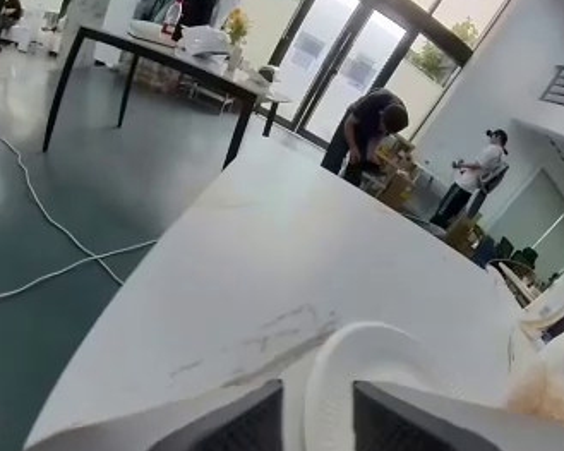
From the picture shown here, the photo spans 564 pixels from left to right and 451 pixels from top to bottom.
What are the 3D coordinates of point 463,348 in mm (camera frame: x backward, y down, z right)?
(-216, 130, 193)

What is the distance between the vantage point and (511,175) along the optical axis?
369.8cm

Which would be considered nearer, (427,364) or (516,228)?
(427,364)

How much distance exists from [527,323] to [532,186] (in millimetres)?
5497

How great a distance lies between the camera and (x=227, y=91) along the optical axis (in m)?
1.067

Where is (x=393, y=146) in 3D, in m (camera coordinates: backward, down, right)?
(-2.881, -0.969, 1.304)

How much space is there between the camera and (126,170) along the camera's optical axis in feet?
5.122

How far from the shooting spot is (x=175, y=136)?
2.273 meters

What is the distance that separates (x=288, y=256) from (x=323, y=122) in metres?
4.526

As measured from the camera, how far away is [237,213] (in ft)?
0.732

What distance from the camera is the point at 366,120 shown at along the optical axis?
70.25 inches

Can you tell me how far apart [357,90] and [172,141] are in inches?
125.87

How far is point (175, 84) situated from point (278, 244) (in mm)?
3761

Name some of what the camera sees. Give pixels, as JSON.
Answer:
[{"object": "white plate", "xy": [343, 390]}]

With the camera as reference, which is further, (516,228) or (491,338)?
(516,228)

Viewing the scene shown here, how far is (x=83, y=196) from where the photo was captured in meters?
1.219

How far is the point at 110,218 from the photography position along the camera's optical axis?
1.201 meters

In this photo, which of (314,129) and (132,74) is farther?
(314,129)
